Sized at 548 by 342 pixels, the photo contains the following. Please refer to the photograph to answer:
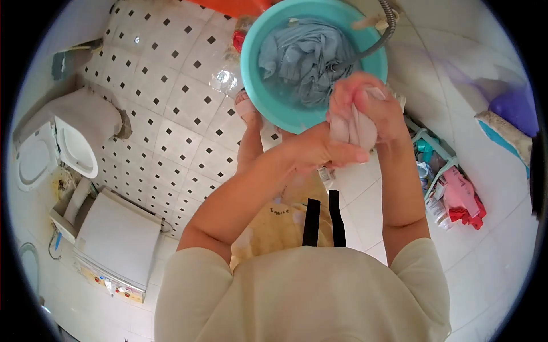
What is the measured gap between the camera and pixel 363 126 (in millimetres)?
182

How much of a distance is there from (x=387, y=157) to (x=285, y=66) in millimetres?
359

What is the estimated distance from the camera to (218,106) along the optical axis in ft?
2.839

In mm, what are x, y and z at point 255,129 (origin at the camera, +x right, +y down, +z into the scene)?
(-101, -219, 826)

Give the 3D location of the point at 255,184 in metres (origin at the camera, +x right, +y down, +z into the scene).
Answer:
(-0.030, 0.014, 0.255)

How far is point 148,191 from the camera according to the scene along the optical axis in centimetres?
121.5

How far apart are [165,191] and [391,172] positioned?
58.29 inches

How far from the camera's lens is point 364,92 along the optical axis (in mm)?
154

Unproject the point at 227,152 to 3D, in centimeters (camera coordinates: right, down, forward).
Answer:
(-31.0, -14.2, 108.4)

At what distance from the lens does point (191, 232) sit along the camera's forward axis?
0.237 meters

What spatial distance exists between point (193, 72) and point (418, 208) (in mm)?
1022

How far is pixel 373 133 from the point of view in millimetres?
186

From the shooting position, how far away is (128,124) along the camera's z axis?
0.817m

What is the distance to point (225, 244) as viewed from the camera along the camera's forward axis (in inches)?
10.59

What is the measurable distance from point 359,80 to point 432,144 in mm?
597

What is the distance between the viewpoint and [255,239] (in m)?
0.382
